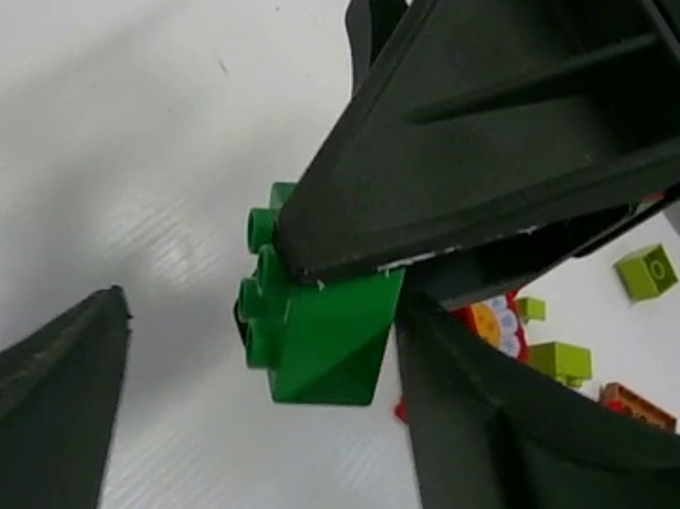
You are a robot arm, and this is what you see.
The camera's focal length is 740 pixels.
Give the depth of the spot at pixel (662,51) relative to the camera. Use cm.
13.8

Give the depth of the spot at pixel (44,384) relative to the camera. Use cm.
10.3

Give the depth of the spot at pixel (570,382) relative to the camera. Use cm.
46.4

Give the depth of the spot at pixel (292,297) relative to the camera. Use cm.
12.8

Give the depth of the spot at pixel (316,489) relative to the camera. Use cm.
37.6

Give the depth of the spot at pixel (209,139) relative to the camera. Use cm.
39.1

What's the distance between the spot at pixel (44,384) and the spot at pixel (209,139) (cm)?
30.0

